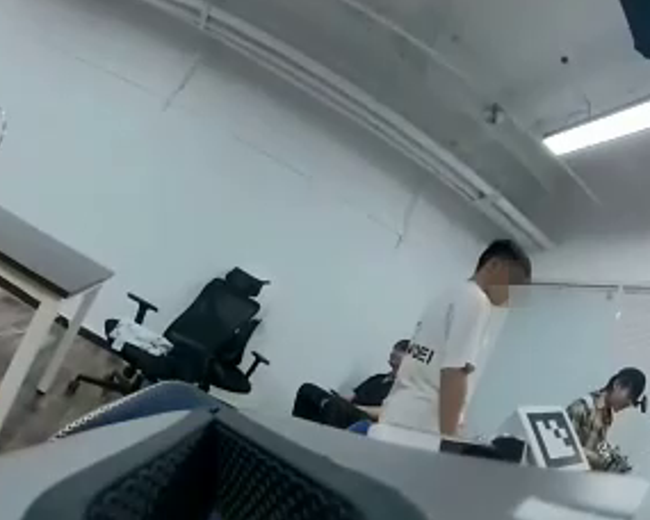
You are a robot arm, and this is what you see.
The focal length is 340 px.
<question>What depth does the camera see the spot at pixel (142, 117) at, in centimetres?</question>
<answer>254.8 centimetres</answer>
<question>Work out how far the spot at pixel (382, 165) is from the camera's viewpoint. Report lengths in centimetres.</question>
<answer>346.1 centimetres</answer>
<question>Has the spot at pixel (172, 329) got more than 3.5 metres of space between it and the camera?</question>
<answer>No</answer>
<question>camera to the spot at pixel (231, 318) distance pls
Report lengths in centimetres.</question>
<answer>212.3 centimetres</answer>
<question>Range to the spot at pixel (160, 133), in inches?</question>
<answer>102.8 inches</answer>
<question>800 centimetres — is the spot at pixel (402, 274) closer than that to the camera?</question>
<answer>Yes</answer>
